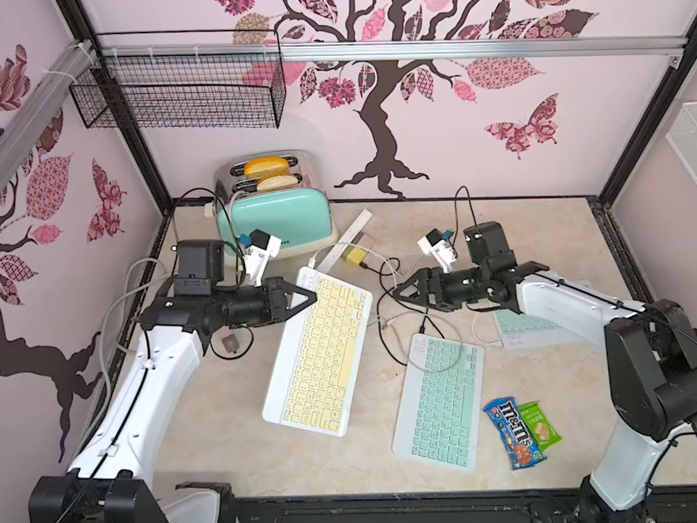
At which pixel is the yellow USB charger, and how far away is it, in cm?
(354, 255), 108.9 cm
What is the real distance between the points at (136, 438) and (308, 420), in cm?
31.4
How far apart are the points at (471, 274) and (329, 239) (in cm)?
41.5
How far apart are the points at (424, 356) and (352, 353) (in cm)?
21.0
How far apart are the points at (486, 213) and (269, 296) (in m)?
0.722
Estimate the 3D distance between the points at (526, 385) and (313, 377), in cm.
44.3
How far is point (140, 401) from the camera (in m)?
0.470
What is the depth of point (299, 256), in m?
1.114
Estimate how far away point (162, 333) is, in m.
0.541
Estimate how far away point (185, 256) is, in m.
0.622
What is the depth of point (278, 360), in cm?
71.3
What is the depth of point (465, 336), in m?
0.976
